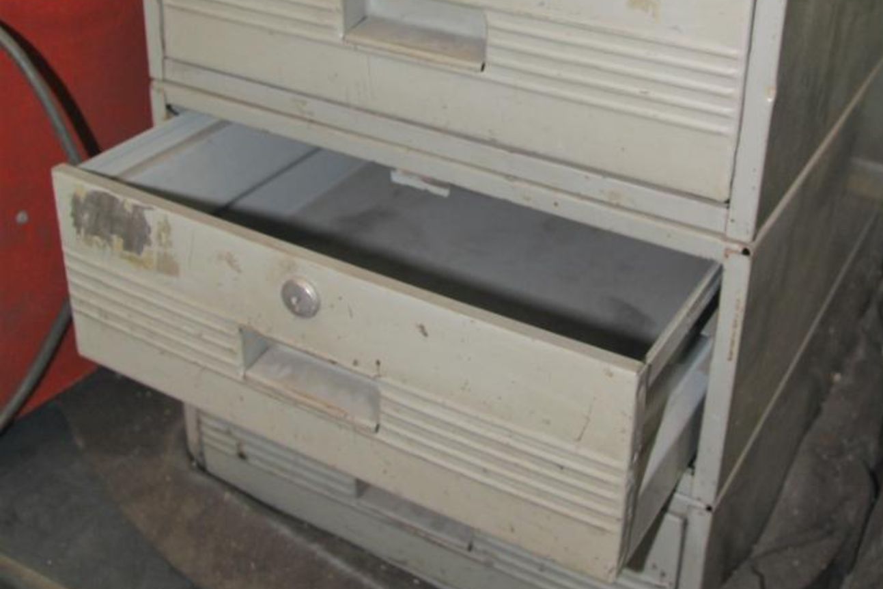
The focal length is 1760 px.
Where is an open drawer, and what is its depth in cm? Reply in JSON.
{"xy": [395, 329], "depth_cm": 85.8}
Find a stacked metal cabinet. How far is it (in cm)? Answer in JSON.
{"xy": [521, 161], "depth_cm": 88.3}
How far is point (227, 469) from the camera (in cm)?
109.4
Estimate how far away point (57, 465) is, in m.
1.114
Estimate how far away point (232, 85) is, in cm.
96.0
